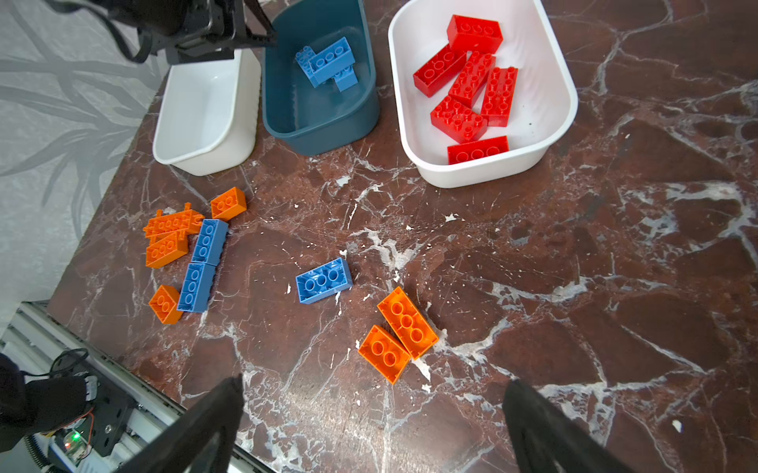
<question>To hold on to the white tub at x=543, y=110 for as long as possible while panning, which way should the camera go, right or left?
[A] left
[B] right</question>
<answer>B</answer>
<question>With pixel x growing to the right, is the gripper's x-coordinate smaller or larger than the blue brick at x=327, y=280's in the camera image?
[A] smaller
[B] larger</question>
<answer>B</answer>
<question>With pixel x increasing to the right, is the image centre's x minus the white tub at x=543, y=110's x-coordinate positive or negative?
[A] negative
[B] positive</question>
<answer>A</answer>
